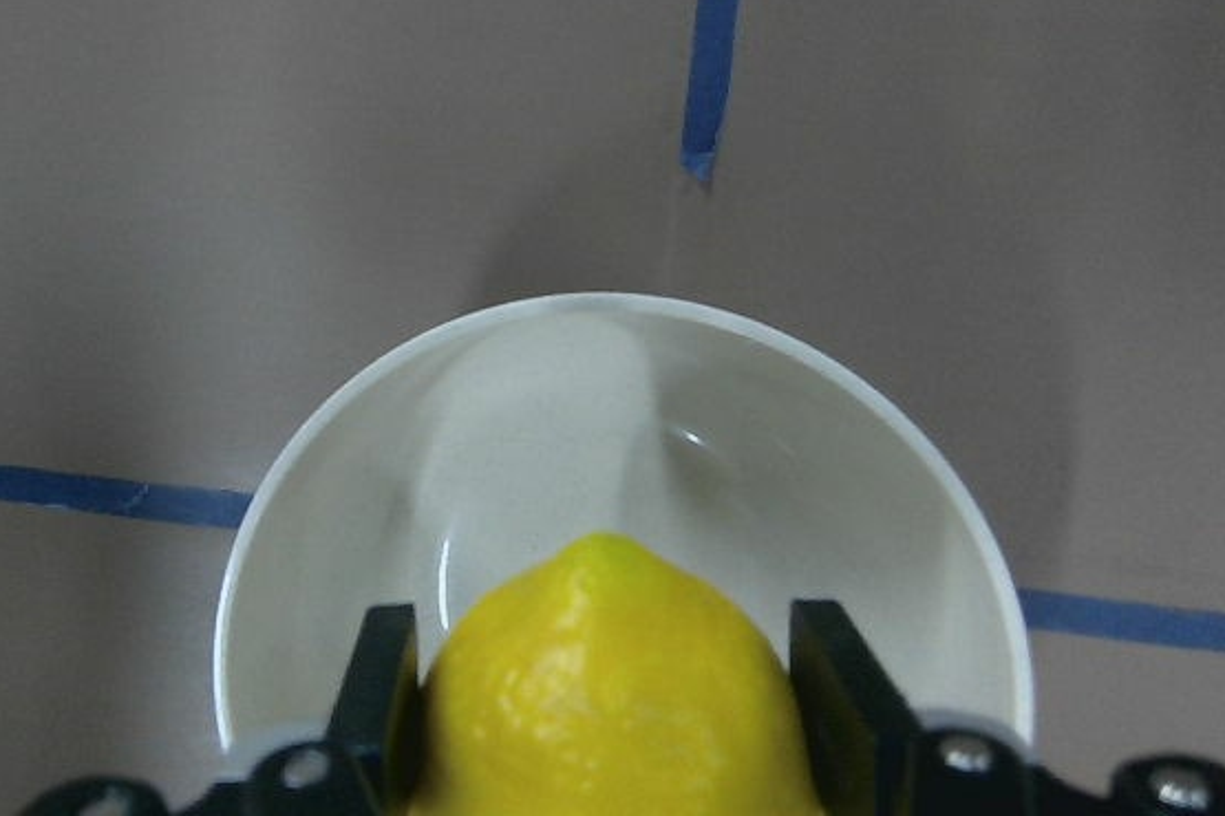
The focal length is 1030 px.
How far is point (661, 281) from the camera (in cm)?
25.4
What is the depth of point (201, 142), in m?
0.27
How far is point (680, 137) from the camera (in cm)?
25.1
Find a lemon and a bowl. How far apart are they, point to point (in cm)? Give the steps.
Lemon: pixel (605, 684), depth ~ 13.7 cm
Bowl: pixel (533, 424), depth ~ 25.0 cm
Difference in the image plane ~ 2.1 cm
Depth difference = 25.0 - 13.7 = 11.3 cm
Straight-line distance = sqrt(difference in the image plane**2 + depth difference**2) = sqrt(2.1**2 + 11.3**2) = 11.5 cm
